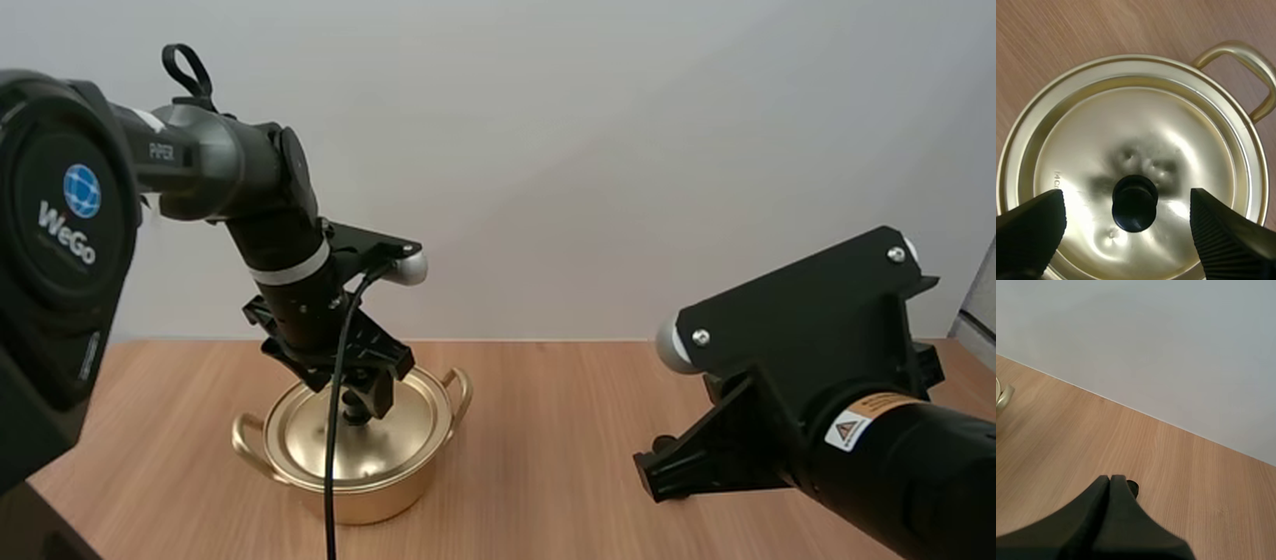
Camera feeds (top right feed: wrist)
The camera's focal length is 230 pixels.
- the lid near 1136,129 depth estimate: 14.8 cm.
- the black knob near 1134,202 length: 3.3 cm.
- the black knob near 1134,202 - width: 2.2 cm.
